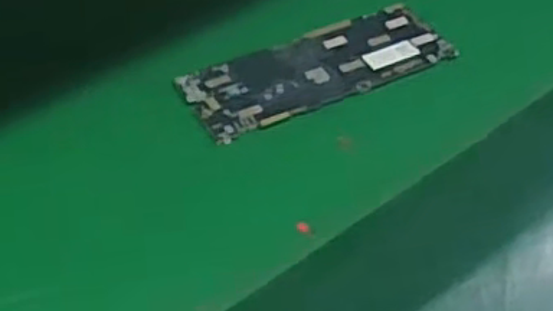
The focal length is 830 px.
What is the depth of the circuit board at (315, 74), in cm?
37.4
